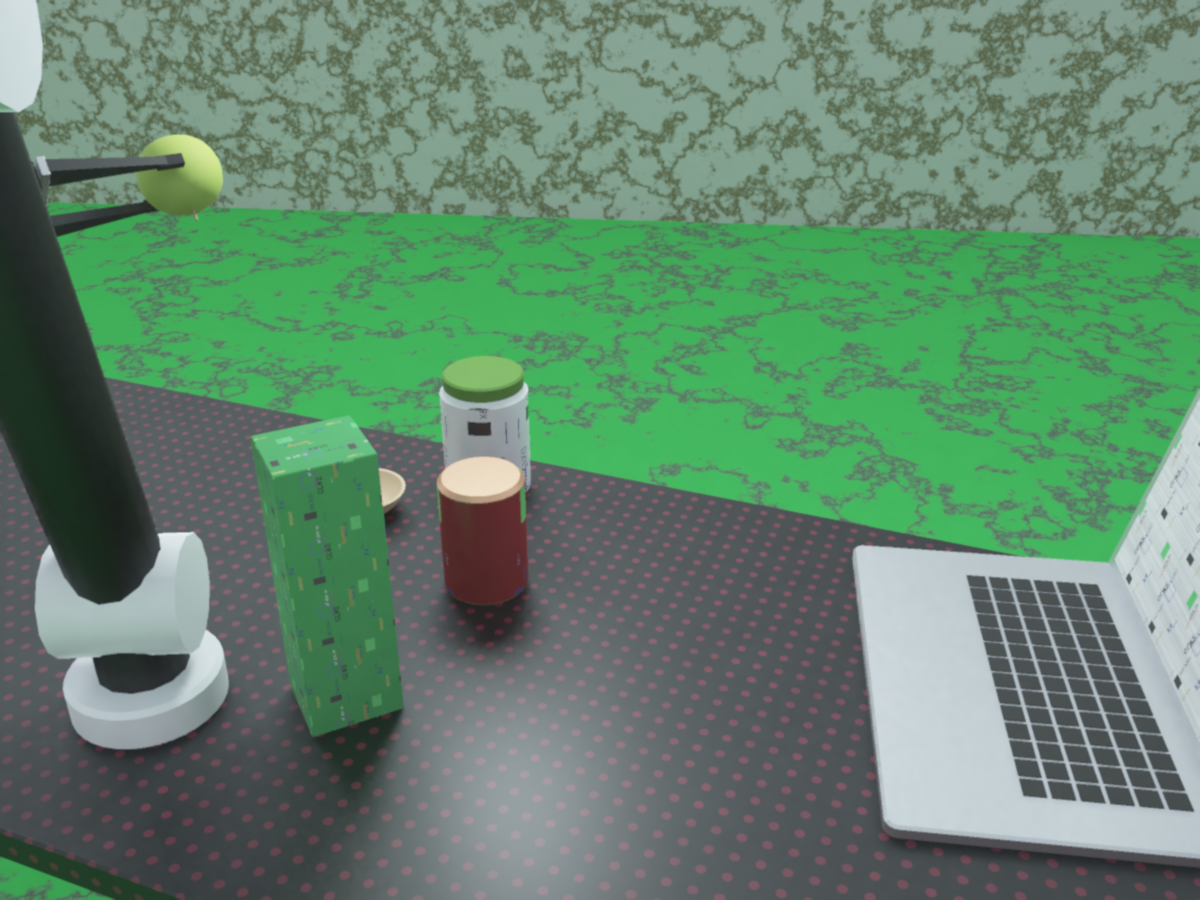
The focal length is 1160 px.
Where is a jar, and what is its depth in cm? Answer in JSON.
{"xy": [485, 412], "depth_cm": 108.5}
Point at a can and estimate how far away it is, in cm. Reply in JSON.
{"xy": [483, 530], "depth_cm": 95.7}
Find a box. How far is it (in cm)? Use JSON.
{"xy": [330, 570], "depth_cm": 79.9}
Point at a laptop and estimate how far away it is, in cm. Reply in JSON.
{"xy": [1045, 686], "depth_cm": 88.6}
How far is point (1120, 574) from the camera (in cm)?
100.8
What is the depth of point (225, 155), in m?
4.233
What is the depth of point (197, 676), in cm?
86.2
